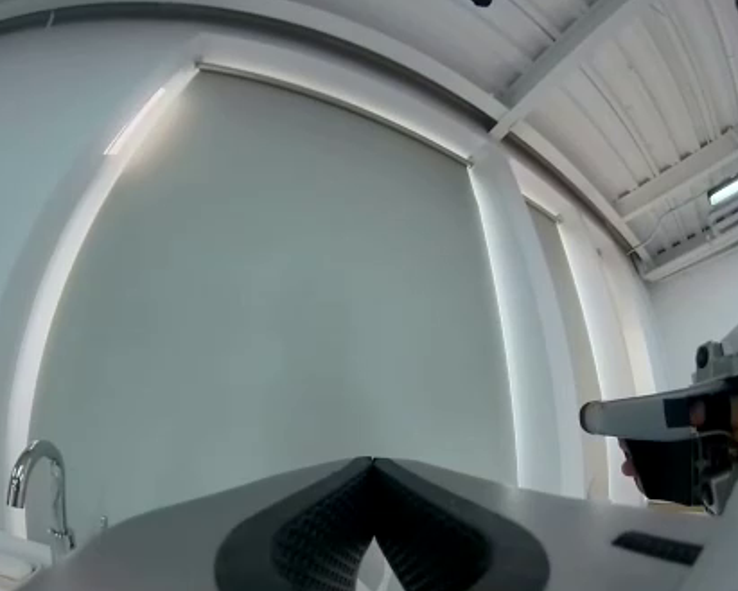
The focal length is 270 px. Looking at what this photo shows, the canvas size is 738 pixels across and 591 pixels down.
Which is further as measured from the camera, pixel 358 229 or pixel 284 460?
pixel 358 229

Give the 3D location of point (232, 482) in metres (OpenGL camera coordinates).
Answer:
(-0.323, -0.429, -0.506)

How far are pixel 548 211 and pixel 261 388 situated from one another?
2.31 meters

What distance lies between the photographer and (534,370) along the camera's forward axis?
39.40 inches

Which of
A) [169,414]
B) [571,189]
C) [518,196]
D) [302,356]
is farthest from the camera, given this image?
[571,189]

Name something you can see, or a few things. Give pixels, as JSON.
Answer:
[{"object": "tap", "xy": [63, 500]}]

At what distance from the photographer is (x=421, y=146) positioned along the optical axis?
145.9 centimetres

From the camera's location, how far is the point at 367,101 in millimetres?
1288

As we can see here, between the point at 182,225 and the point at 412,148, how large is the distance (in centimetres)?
120.2

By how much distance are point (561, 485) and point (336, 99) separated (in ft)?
6.57

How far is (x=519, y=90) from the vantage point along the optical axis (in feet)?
4.42

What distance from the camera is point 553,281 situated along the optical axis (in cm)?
158.0

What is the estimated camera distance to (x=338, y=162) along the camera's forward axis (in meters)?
1.09

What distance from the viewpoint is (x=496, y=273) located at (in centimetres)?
128.3

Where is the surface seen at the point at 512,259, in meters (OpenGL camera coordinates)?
(0.695, 0.186, -1.231)

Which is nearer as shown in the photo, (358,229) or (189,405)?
(189,405)

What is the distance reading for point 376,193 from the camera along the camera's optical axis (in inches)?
43.87

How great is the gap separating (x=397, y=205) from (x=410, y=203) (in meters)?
0.08
